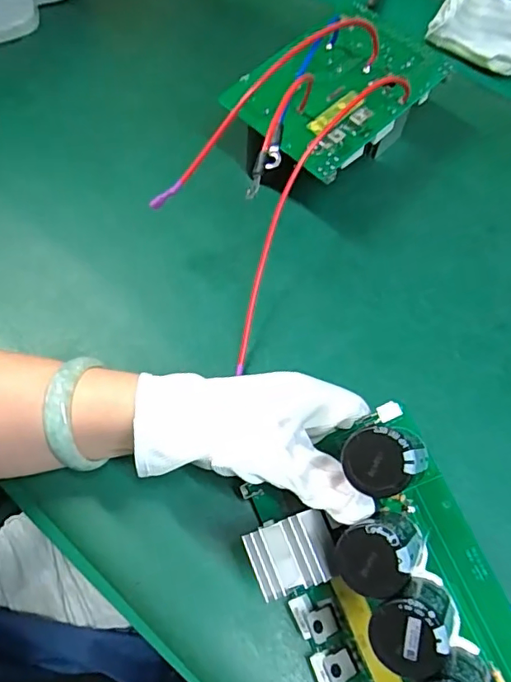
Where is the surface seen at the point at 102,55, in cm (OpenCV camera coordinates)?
(-14.5, -26.5, 51.0)

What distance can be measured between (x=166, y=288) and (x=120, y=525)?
0.600ft

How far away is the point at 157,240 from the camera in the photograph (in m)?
0.430

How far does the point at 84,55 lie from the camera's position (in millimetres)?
509

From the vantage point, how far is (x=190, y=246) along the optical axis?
431mm

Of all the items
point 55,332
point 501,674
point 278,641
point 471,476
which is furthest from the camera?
point 55,332

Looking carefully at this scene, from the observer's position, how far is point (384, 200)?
0.446m

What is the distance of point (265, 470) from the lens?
0.881ft

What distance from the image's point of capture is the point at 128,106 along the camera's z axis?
0.480 metres

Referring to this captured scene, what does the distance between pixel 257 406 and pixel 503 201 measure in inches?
11.75

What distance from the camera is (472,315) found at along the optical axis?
40.2 centimetres

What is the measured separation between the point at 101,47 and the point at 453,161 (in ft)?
1.115

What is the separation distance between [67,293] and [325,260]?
0.665 feet

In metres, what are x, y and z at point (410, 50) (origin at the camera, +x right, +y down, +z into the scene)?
(0.122, -0.227, 0.445)

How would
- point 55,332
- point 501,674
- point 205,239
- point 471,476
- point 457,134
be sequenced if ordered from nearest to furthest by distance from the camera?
point 501,674, point 471,476, point 55,332, point 205,239, point 457,134

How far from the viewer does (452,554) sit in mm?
275

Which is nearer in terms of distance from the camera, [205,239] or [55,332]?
[55,332]

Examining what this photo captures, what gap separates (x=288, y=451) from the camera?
0.269 metres

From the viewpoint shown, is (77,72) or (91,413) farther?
(77,72)

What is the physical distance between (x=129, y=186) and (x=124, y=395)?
229 millimetres

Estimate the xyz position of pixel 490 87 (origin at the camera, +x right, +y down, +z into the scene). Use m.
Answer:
(0.212, -0.227, 0.510)

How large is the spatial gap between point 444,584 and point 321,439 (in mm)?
100

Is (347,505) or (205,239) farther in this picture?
(205,239)
